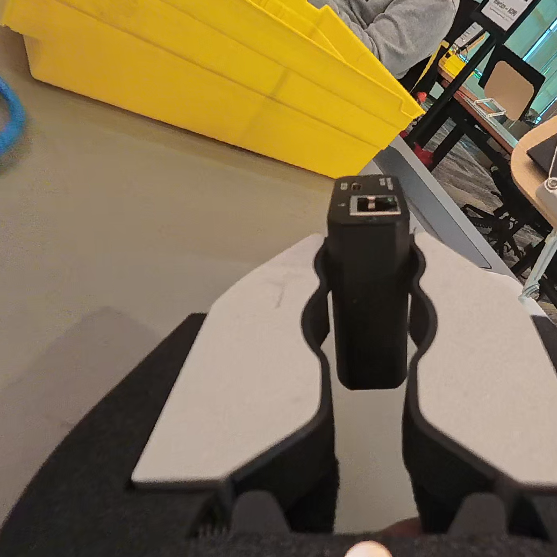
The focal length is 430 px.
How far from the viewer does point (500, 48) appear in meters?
2.406

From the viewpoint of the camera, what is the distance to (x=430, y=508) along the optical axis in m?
0.201

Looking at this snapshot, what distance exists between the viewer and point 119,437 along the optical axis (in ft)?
0.248

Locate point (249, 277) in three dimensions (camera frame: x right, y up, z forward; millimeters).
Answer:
(-5, 0, 108)

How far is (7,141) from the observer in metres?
0.230

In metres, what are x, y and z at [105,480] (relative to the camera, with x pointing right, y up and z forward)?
(-0.023, -0.029, 0.069)

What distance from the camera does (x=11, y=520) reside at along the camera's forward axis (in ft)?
0.221

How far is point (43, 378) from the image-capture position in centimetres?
17.2

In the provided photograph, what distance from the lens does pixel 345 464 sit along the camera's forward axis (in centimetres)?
20.4

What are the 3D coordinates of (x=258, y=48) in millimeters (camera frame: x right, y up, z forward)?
(-9, 151, 291)

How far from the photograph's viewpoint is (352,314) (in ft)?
0.381

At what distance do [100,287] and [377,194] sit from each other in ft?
0.456

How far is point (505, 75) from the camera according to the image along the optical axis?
7.937ft
